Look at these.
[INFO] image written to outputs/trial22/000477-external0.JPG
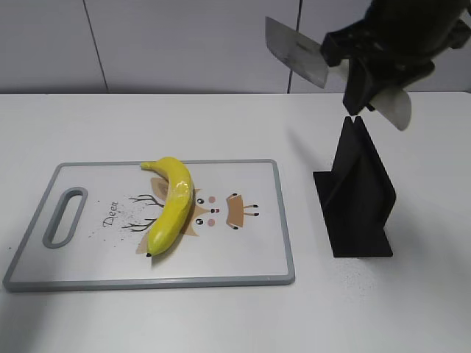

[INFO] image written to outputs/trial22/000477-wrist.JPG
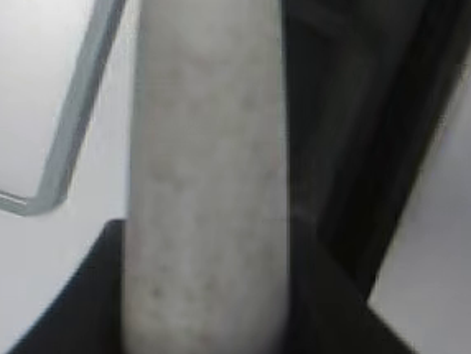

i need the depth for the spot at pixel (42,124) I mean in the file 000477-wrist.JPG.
approx. 32.7 centimeters
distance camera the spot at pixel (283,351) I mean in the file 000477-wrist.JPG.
approx. 9.5 centimeters
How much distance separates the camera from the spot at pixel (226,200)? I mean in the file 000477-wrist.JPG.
approx. 8.7 centimeters
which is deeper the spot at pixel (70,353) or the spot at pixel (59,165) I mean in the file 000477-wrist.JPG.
the spot at pixel (59,165)
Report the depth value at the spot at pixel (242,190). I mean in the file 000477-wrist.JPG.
approx. 8.8 centimeters
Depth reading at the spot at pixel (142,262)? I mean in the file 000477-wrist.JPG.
approx. 9.1 centimeters
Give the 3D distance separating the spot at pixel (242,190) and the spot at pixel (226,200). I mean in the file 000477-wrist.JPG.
approx. 0.2 centimeters
